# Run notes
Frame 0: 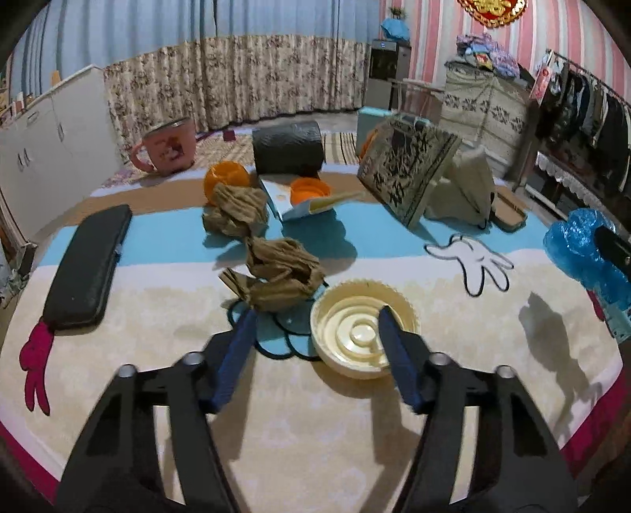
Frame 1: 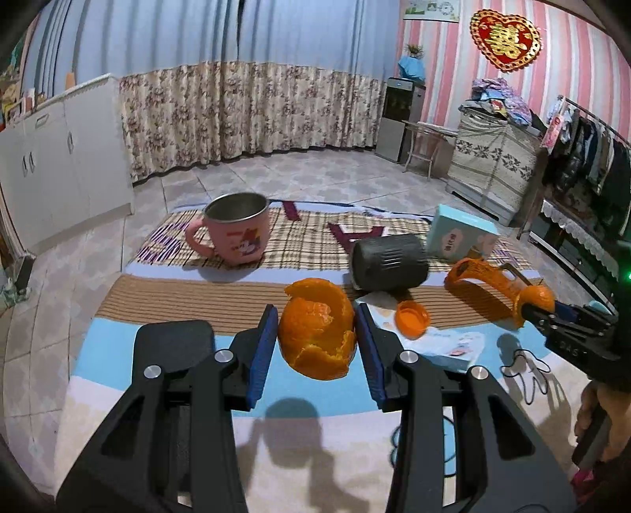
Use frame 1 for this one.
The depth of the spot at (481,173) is 168.9 centimetres.
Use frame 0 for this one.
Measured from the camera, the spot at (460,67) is 133.8 centimetres away.
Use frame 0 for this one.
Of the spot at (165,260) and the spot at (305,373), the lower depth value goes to the spot at (305,373).
